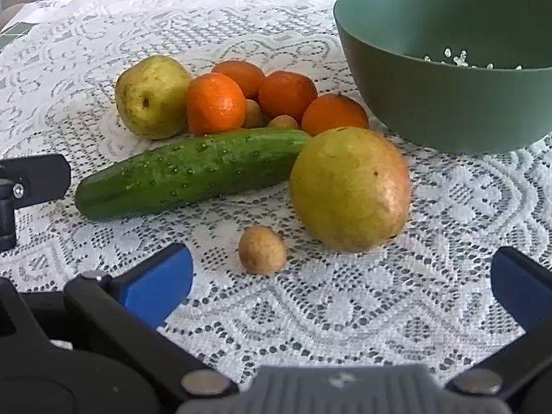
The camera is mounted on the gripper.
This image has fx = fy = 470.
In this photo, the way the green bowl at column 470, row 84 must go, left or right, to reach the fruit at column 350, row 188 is left.
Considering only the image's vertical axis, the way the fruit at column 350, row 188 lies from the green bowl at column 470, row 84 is down.
